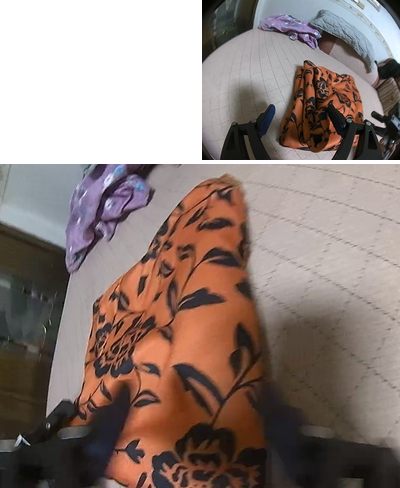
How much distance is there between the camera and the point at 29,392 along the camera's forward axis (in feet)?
2.849

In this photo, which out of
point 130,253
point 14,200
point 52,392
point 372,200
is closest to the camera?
point 372,200

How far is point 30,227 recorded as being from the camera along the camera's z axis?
0.965 meters

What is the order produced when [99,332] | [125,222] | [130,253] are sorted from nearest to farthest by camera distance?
[99,332] < [130,253] < [125,222]

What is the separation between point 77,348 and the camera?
49.5cm

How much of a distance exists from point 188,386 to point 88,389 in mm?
136

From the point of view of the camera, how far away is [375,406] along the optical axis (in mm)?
114

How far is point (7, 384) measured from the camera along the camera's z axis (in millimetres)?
798

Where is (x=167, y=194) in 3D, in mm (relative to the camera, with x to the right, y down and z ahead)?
(-59, -246, 407)

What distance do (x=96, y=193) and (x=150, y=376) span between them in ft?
1.463

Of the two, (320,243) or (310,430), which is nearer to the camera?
(310,430)

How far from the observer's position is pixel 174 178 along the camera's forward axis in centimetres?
42.1

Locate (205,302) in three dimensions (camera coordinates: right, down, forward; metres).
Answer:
(0.004, -0.015, 0.161)

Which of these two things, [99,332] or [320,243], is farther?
[99,332]

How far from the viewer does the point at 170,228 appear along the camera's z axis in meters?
0.231

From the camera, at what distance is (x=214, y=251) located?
0.177 meters

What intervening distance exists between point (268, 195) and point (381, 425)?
0.756ft

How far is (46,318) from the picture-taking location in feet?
3.321

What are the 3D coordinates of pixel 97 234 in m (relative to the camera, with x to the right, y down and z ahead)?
(-0.266, -0.239, 0.569)

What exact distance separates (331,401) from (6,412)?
3.793 ft

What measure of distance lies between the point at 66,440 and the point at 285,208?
23.9 cm

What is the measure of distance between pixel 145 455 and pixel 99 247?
572 mm
